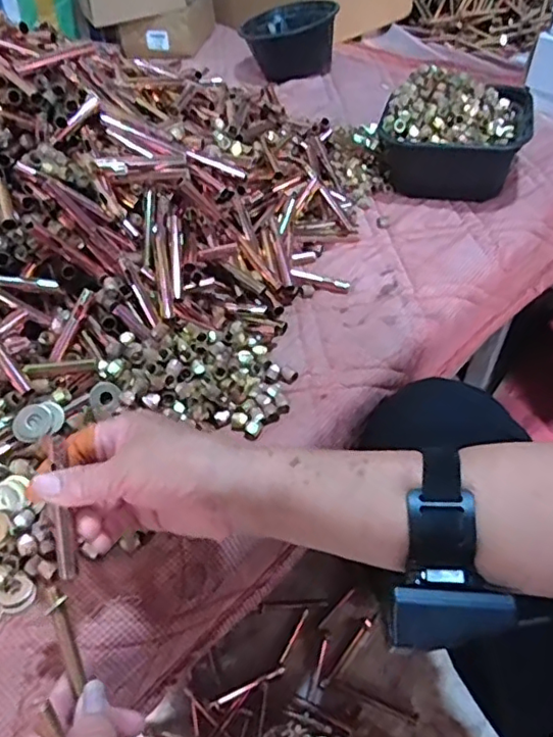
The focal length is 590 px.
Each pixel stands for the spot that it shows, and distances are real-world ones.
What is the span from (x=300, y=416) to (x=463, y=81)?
465mm

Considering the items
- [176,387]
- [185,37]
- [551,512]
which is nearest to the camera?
[551,512]

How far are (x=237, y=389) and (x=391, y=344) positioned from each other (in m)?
0.150

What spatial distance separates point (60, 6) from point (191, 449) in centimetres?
103.0

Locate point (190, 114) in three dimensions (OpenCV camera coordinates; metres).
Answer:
(-0.092, -0.270, 0.622)

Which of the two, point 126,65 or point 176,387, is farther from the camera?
point 126,65

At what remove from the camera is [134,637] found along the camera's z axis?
1.265ft

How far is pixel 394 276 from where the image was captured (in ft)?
1.964

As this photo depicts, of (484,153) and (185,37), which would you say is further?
(185,37)

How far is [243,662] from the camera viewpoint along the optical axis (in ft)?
2.559

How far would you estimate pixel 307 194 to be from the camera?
635 mm

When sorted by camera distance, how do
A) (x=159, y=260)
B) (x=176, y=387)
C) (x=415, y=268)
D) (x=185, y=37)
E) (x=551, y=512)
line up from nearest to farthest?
(x=551, y=512)
(x=176, y=387)
(x=159, y=260)
(x=415, y=268)
(x=185, y=37)

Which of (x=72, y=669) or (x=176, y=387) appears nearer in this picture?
(x=72, y=669)

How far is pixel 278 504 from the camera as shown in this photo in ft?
1.096

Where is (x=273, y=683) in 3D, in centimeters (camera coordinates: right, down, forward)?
(-0.3, 40.6, 75.5)

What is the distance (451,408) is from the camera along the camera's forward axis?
1.608 ft

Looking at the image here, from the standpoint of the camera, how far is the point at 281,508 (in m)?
0.336

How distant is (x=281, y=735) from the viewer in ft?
2.345

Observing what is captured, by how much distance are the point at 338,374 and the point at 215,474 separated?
21.4 centimetres

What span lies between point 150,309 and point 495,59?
2.773ft

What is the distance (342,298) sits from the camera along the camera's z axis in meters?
0.586

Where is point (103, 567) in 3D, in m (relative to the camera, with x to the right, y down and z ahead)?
(-0.119, 0.136, 0.402)

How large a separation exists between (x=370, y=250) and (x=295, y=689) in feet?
1.837
